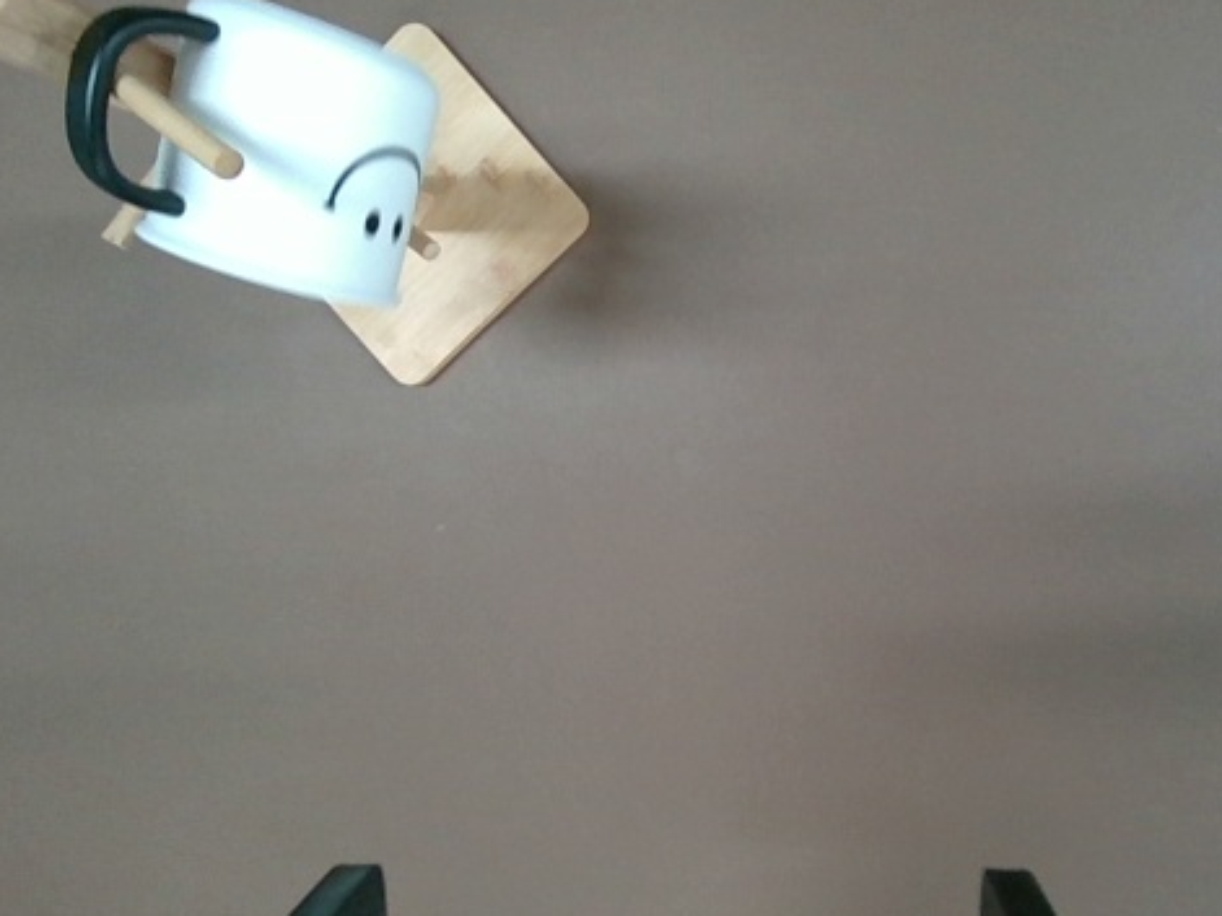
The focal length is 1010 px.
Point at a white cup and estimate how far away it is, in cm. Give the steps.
Pixel: (328, 115)
Edge pixels: (211, 269), (277, 5)
Size in the image = sqrt((277 - 211)^2 + (269 - 5)^2) = 272 px
Physical size ≈ 9.0 cm
Distance = focal length * physical size / size in the image = 1010 * 9.0 / 272 = 33.4 cm
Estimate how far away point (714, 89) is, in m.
0.601
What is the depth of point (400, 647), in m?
0.662
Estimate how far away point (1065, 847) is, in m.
0.649
